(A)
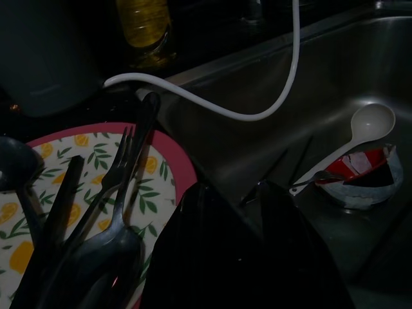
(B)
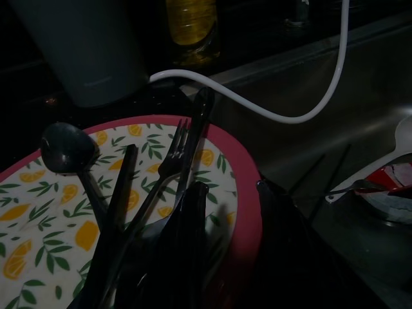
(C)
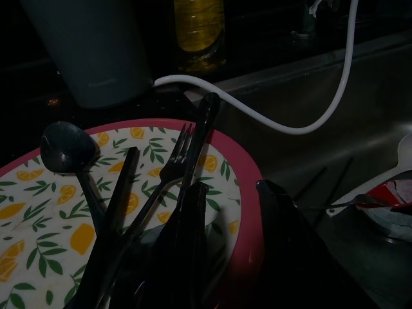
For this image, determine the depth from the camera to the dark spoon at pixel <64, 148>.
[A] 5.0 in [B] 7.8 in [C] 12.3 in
B
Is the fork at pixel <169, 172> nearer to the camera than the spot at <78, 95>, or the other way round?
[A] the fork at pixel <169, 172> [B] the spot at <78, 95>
A
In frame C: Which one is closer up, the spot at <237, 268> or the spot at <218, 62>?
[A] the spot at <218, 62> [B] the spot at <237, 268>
B
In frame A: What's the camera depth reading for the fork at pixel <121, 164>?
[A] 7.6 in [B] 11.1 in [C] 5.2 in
A
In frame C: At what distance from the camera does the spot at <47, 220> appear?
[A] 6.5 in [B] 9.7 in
A
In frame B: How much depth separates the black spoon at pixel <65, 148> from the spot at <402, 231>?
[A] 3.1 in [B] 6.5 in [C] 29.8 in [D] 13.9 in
B
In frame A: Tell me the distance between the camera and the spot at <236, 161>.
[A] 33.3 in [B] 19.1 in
B
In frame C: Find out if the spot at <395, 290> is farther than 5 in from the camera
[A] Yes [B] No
A
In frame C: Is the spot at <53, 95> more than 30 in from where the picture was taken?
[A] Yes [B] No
B
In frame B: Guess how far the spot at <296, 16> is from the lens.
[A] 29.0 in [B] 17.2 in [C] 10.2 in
B
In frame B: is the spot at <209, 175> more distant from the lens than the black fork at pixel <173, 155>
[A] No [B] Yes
A
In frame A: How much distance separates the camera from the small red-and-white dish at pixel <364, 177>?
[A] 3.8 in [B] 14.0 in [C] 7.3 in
B
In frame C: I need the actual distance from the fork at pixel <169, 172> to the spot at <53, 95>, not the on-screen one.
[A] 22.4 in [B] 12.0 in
B
